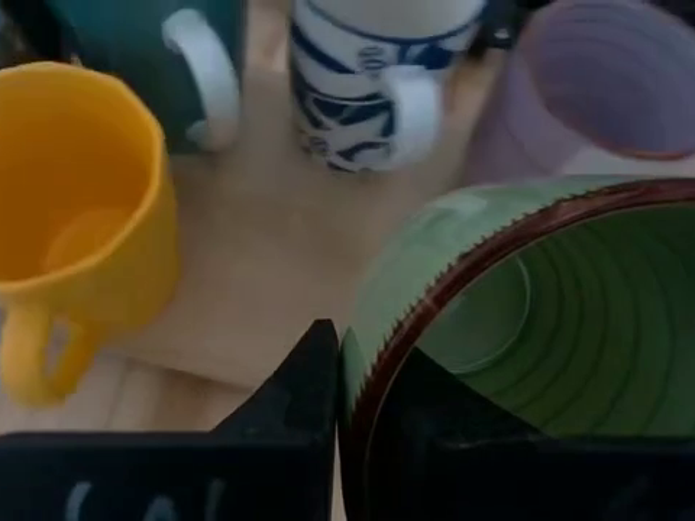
What's the depth of the surface at [549, 201] in this frame? Roughly 70 mm.
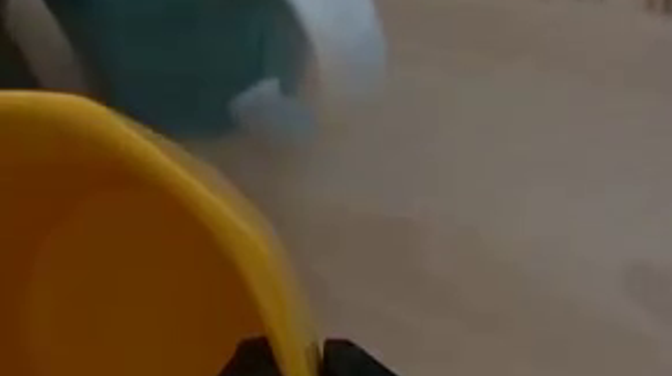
What's the depth of the surface at [476, 298] in this frame? Roughly 227 mm.
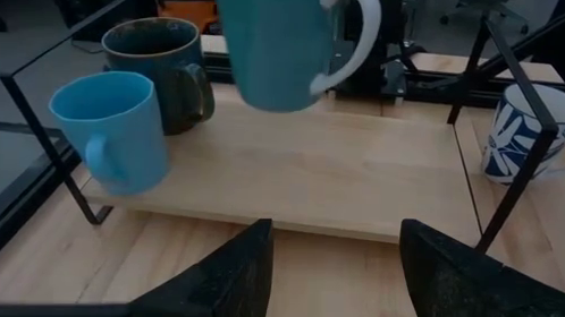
What's the depth of the surface at [201, 274] in this frame? Roughly 71 mm.
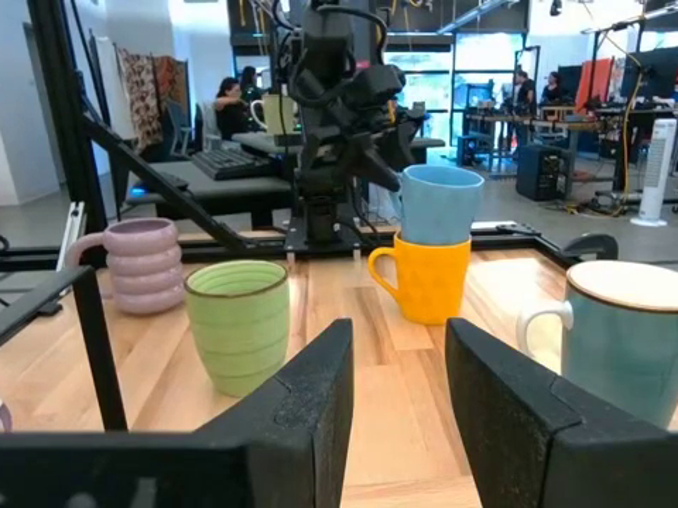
What's the depth of the surface at [610, 34] in this frame? Roughly 4649 mm.
